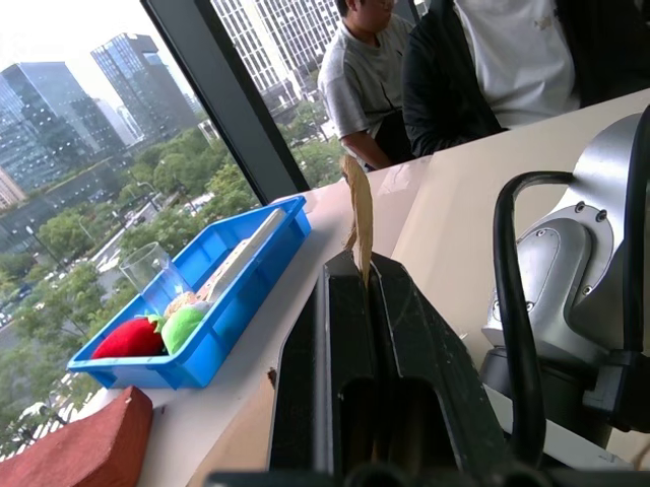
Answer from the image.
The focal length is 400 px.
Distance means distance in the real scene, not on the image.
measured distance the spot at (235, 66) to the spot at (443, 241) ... 97cm
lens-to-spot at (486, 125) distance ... 89cm
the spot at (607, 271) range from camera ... 14cm
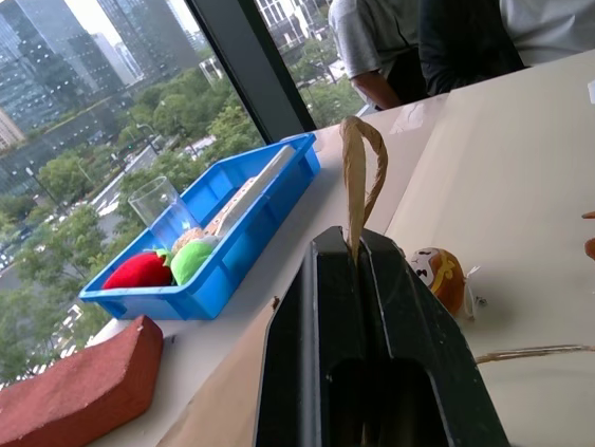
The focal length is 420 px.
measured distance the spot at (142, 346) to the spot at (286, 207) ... 25cm
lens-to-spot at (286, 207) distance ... 58cm
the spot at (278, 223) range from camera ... 56cm
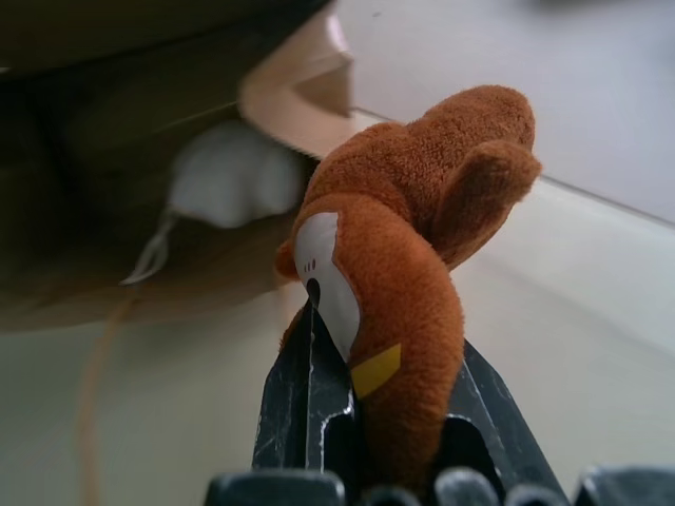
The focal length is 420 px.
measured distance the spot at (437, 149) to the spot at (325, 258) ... 4cm
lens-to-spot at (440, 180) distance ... 8cm
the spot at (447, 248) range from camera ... 8cm
